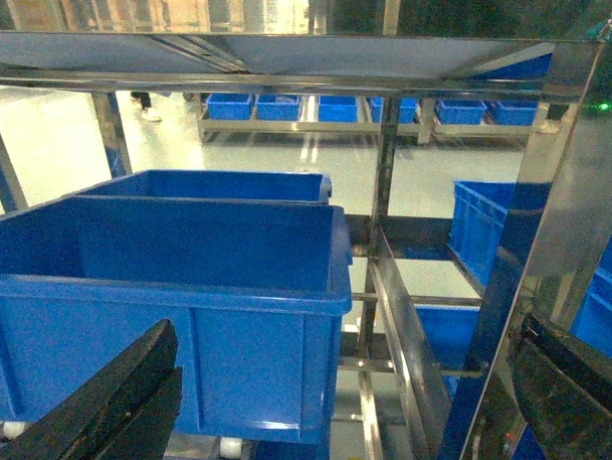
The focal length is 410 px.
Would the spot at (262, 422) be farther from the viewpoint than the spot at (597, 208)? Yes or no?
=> yes
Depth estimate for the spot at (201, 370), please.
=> about 38.6 cm
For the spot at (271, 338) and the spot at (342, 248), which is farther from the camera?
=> the spot at (342, 248)
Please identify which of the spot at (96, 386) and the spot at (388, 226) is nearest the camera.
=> the spot at (96, 386)
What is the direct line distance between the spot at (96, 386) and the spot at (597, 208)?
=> about 22.9 cm
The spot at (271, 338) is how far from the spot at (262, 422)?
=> about 9.9 cm
